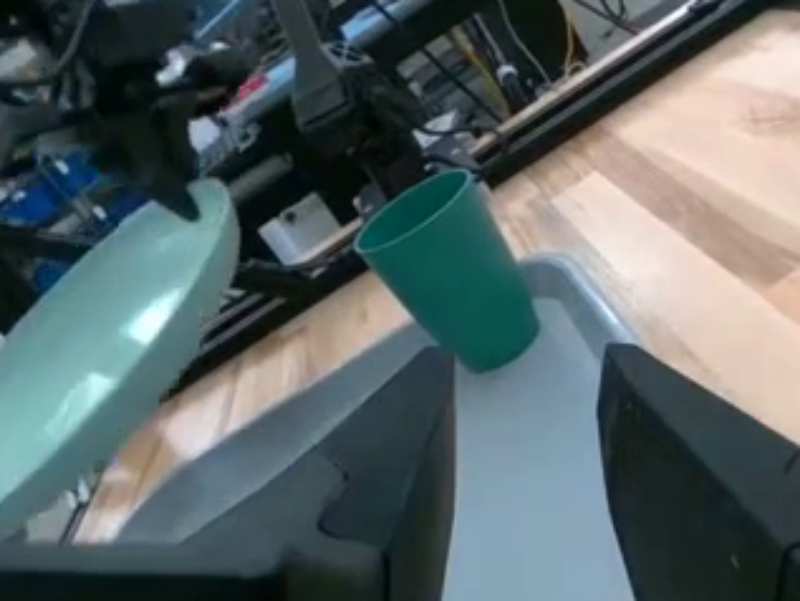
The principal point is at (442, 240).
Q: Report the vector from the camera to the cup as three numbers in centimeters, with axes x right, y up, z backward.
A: (-1.0, -0.2, -45.2)
